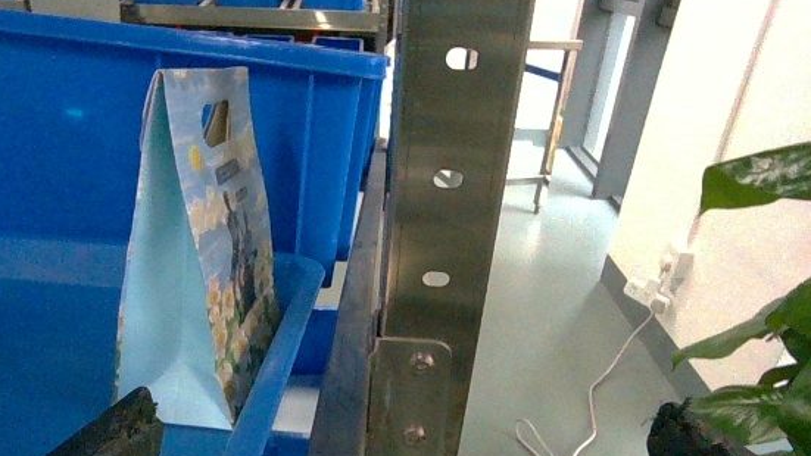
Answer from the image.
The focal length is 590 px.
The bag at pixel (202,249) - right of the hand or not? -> no
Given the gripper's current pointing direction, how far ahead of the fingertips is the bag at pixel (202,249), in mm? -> Approximately 136 millimetres.
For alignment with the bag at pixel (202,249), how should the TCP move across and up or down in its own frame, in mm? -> Move the gripper 73 millimetres left and 40 millimetres down.
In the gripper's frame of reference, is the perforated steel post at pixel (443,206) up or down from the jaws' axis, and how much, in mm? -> Move the gripper 32 millimetres down.
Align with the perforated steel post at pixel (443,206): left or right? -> Should be right.
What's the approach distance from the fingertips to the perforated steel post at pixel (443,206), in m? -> 0.162 metres forward.
